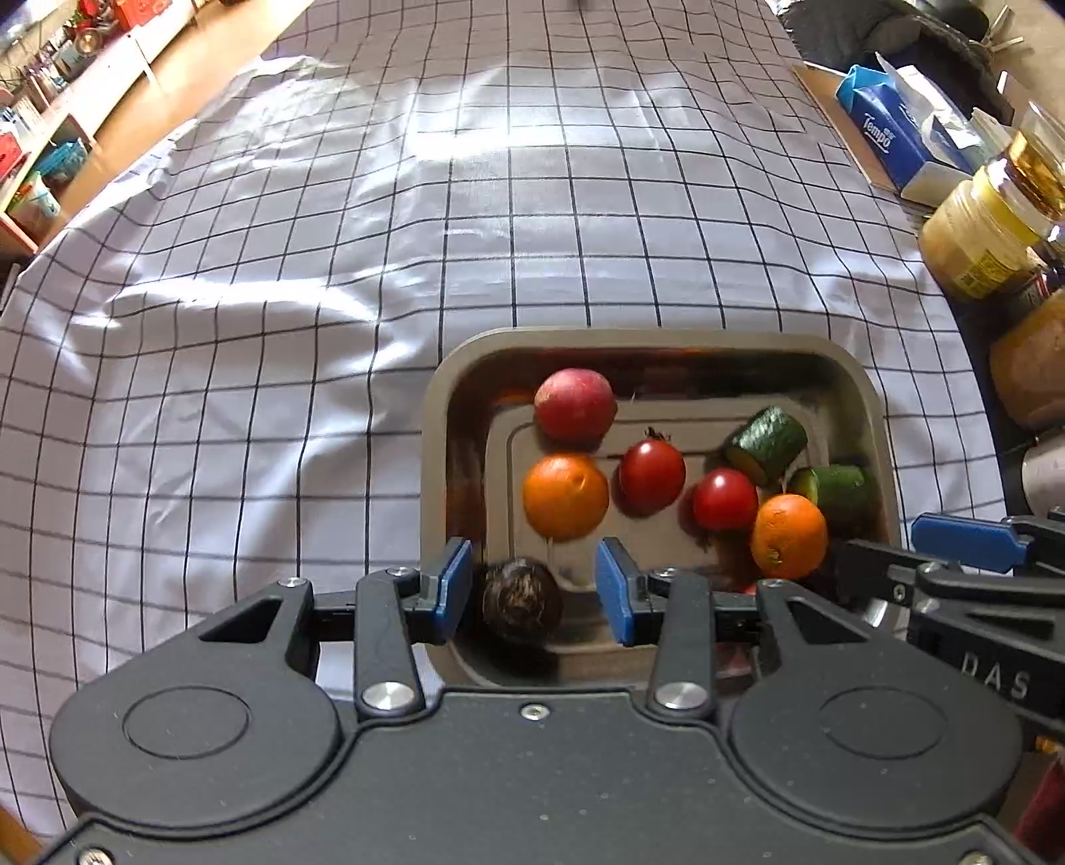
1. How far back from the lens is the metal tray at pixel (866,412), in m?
It's about 0.24 m away.
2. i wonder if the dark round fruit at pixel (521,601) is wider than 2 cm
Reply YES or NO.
YES
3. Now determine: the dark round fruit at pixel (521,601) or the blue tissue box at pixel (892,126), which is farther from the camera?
The farther one is the blue tissue box.
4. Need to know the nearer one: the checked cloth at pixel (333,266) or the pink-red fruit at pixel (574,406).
The pink-red fruit is in front.
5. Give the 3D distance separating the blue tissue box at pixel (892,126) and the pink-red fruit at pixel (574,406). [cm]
That's roughly 44 cm.
